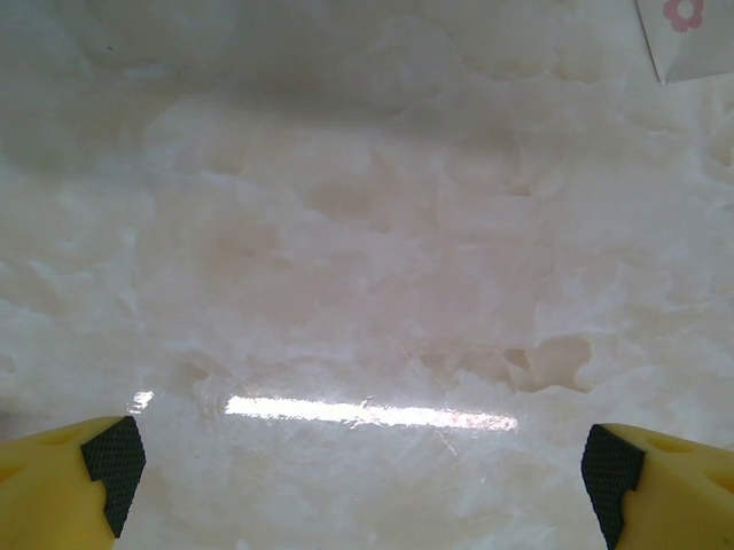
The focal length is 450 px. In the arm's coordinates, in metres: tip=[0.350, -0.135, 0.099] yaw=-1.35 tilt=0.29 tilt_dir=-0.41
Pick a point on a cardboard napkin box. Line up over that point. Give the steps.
Cardboard napkin box: at (689, 33)
Where the gripper would land: (324, 318)
Offset right in the image ≈ 0.126 m
Offset up in the image ≈ 0.104 m
Image right, in the arm's axes = (cos(yaw), sin(yaw)) = (cos(-1.35), sin(-1.35)) = (0.219, -0.976)
Image up, in the arm's axes = (-sin(yaw), cos(yaw)) = (0.976, 0.219)
Move = offset right * image right + offset up * image up = 0.126 * (0.219, -0.976) + 0.104 * (0.976, 0.219) = (0.129, -0.100) m
Target = tip + move = (0.350, -0.135) + (0.129, -0.100) = (0.479, -0.235) m
Length of the move = sqrt(0.129^2 + (-0.100)^2) = 0.163 m
Lined up before the move (within 0.02 m)? 0.163 >= 0.02, so no
